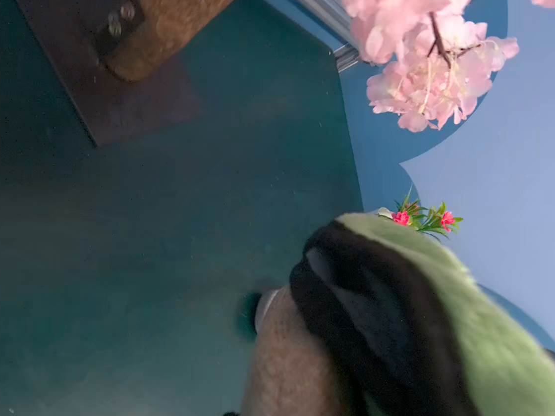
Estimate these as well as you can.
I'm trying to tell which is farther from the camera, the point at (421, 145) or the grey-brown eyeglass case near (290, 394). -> the point at (421, 145)
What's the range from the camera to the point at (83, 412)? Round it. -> 10 in
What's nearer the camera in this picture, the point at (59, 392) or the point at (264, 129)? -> the point at (59, 392)
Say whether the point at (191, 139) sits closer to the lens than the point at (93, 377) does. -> no
